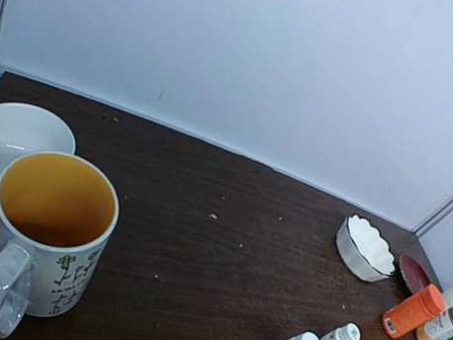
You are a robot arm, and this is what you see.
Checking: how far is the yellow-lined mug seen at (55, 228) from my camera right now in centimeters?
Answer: The yellow-lined mug seen at (55, 228) sits about 25.8 centimetres away.
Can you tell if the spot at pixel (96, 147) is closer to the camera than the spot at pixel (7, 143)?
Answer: No
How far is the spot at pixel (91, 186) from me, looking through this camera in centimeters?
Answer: It's 23.7 centimetres away.
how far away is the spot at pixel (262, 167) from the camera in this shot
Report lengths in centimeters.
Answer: Somewhere near 63.8 centimetres.
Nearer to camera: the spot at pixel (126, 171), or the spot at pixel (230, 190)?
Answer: The spot at pixel (126, 171), it seems.
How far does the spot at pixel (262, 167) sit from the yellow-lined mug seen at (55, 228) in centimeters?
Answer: Somewhere around 44.0 centimetres.
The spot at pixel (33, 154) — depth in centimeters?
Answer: Its depth is about 21.2 centimetres.
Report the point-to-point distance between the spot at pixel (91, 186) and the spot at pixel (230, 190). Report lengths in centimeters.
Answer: The distance is about 30.9 centimetres.
